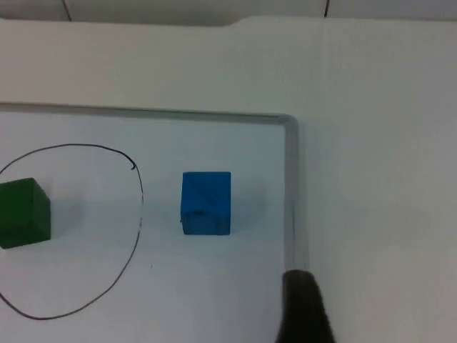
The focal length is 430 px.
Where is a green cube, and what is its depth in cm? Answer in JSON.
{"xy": [25, 214], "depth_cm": 41.5}
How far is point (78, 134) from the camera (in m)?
0.530
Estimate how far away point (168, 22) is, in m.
0.692
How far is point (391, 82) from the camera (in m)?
0.575
